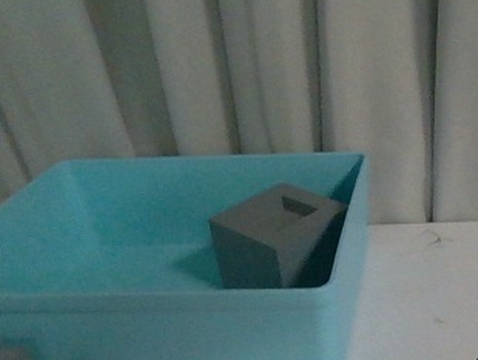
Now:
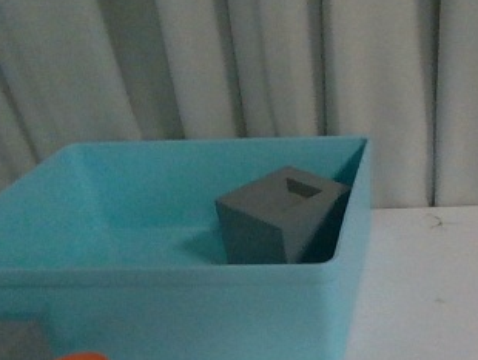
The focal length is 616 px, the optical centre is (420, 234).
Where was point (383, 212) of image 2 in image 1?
[380, 228]
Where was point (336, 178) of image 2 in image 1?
[333, 196]
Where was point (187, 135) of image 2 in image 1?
[180, 149]
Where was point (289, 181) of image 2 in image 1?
[284, 199]
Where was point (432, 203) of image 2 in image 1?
[430, 218]
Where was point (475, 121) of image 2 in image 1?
[474, 135]
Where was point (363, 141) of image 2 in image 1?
[359, 157]
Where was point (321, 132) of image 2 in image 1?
[317, 146]
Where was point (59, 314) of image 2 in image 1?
[47, 340]
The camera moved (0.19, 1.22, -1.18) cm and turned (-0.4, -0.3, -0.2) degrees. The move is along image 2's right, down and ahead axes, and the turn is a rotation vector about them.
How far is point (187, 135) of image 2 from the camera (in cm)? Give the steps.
Same point in image 1: (180, 149)
Lens distortion: small
Corrected for the turn = (180, 149) rotated by (0.4, 0.3, 0.2) degrees = (184, 144)
Parallax in y = 144 - 135 = 9 px, too small to triangulate
Estimated depth ≈ 64.2 cm
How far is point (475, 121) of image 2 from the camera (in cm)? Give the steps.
Same point in image 1: (474, 135)
Lens distortion: small
Corrected for the turn = (474, 135) rotated by (0.4, 0.3, 0.2) degrees = (478, 131)
Parallax in y = 131 - 121 = 10 px
Pixels from centre = 131 - 234 = -103 px
Depth = (focal length * move down - pixels from centre * move ahead) / parallax = (616 * 1.22 - (-103) * (-1.18)) / 10 = (751.52 - 121.54) / 10 = 629.98 / 10 = 63.0 cm
